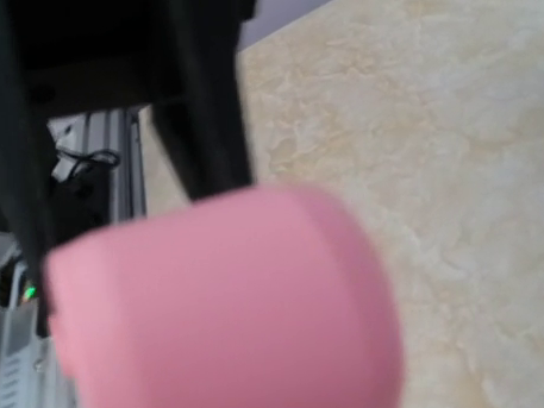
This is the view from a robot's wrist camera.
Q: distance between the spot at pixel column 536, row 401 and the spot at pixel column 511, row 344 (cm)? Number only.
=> 3.5
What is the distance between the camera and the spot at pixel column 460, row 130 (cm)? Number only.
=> 42.0
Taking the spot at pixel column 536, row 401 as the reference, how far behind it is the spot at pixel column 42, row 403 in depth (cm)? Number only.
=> 15.0
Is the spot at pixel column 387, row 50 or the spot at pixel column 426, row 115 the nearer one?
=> spot at pixel column 426, row 115
